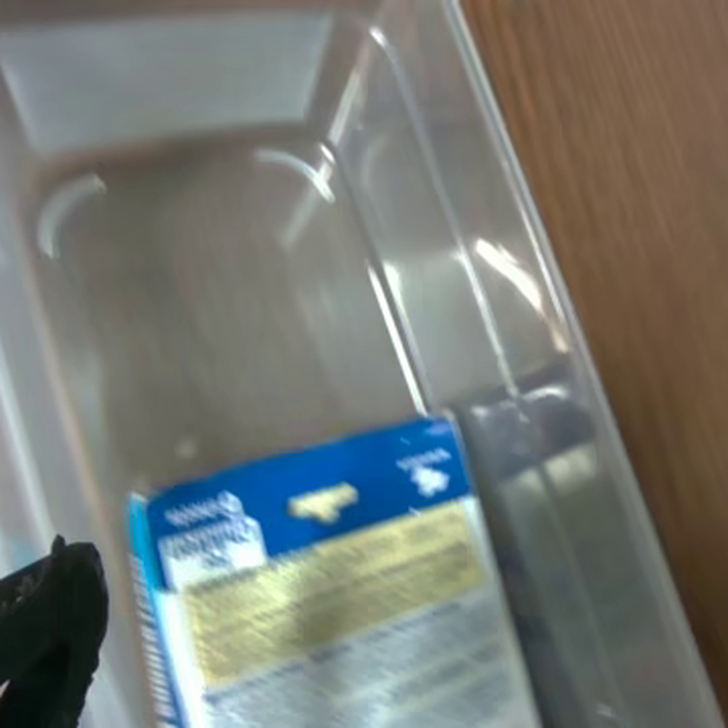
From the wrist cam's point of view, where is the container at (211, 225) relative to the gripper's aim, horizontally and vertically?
7.8 cm left; 1.8 cm up

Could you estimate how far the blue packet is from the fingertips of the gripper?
10.7 cm

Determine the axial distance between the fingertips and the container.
16.0 cm

